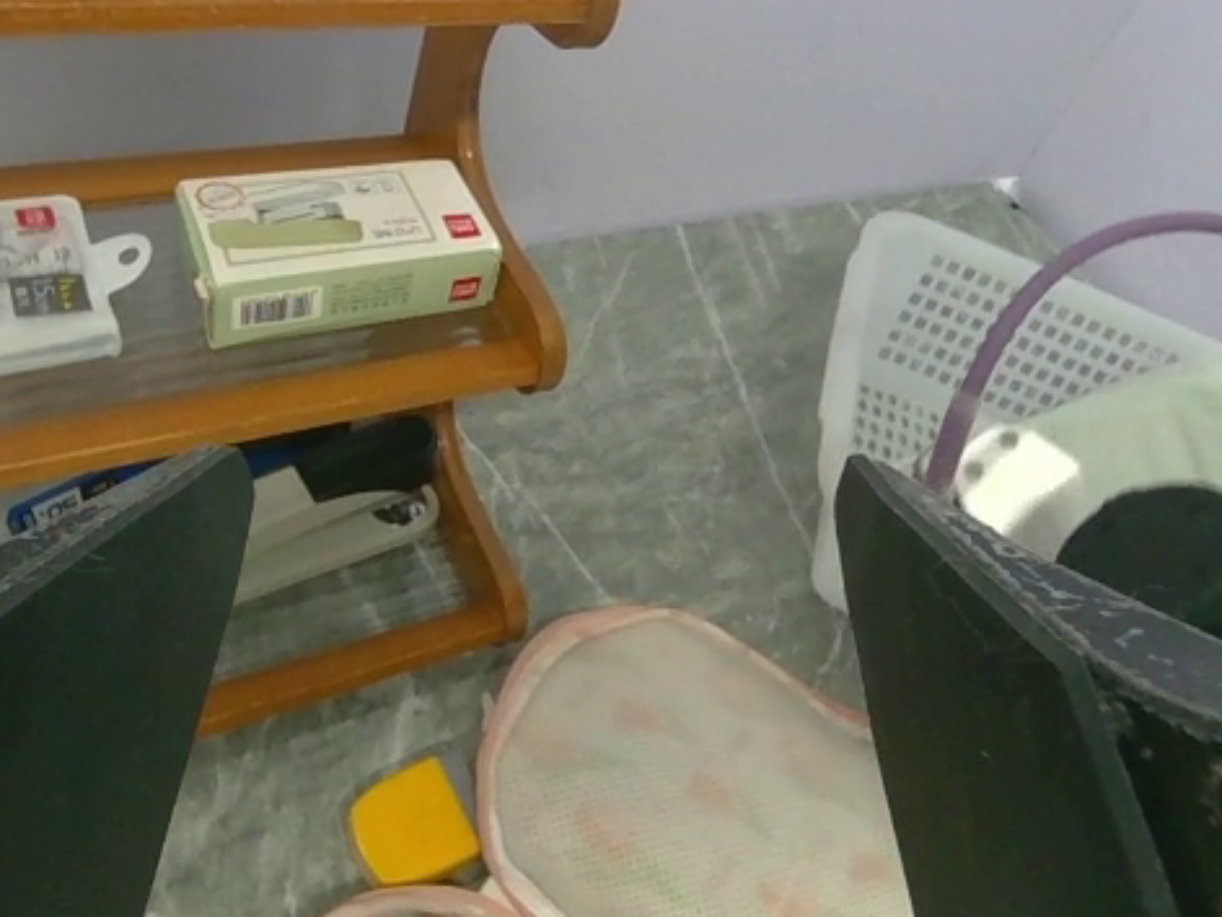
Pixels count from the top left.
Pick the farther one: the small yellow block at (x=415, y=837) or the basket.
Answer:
basket
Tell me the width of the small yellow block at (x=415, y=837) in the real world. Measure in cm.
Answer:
4.3
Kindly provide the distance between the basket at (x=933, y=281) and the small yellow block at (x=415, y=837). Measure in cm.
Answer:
41.5
